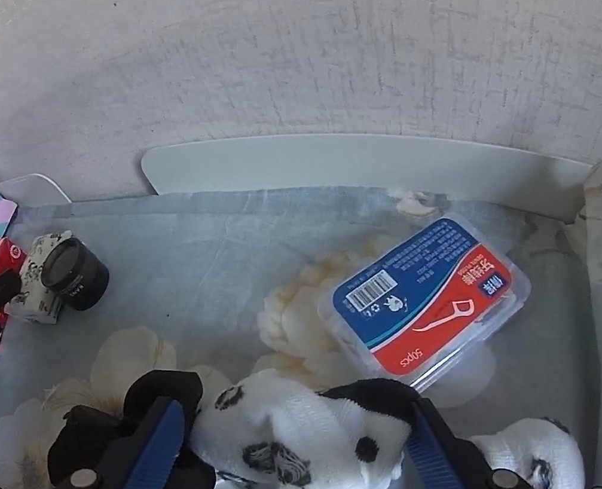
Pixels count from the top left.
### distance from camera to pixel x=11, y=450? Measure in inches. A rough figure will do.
About 6 inches

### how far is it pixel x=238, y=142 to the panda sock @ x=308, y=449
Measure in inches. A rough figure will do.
About 6 inches

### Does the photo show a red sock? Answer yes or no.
No

